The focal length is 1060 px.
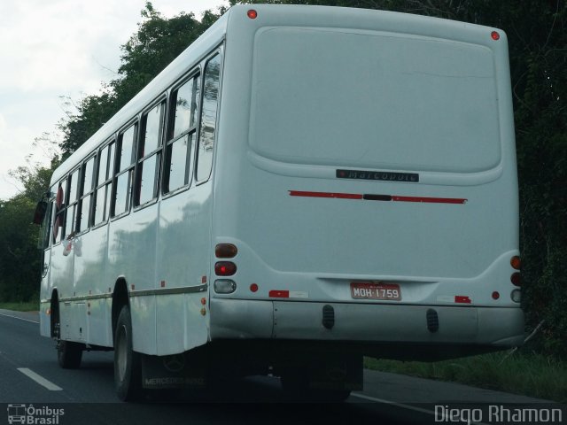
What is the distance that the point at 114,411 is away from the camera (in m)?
10.2

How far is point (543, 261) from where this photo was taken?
16250 millimetres

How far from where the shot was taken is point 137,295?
10.5 metres

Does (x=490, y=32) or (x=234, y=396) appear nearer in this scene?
(x=490, y=32)

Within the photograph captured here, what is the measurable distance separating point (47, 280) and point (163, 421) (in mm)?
8173

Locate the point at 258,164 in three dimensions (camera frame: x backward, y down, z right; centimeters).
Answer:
(-826, -38, -20)

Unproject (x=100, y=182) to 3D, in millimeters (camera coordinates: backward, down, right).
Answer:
(-13266, -373, -2300)

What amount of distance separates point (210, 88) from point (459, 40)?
2.16 meters

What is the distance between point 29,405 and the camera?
416 inches

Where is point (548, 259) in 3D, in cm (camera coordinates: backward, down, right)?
(-1518, 68, 382)

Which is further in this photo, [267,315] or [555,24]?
[555,24]

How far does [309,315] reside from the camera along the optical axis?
8070 mm

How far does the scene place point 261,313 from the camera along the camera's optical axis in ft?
26.2

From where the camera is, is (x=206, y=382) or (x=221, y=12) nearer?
(x=206, y=382)

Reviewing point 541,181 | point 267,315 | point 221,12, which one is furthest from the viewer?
point 221,12

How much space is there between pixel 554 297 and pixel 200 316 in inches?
331

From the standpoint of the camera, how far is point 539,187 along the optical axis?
584 inches

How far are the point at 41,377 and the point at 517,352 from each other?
7331 millimetres

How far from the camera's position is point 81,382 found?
44.4 feet

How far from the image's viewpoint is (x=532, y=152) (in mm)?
14320

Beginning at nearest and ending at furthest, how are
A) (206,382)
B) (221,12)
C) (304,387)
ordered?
(206,382)
(304,387)
(221,12)

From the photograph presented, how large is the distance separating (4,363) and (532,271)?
8.29 m

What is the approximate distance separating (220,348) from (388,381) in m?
5.90
